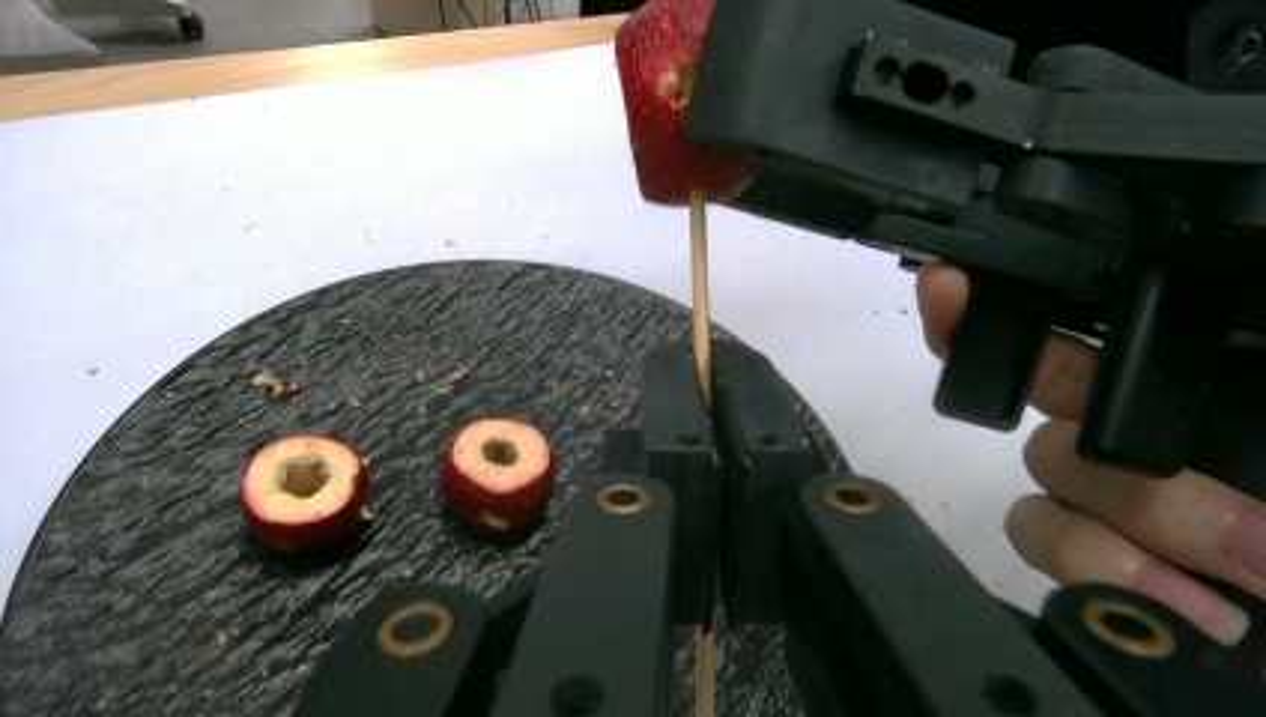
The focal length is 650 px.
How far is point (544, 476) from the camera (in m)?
0.176
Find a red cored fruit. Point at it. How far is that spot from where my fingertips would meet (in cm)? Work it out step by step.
Where the fingertips would meet: at (688, 401), depth ≈ 11.4 cm
Red cored fruit: at (500, 455), depth ≈ 18.1 cm
Ahead = object depth − fingertip depth = 18.1 − 11.4 = 6.7 cm
Right of the fingertips ≈ -4.7 cm
Down from the fingertips ≈ 2.0 cm
Total distance = √(ahead² + right² + down²) = √(6.7² + (-4.7)² + 2.0²) = 8.4 cm
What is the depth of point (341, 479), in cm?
16.4
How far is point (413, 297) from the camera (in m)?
0.225
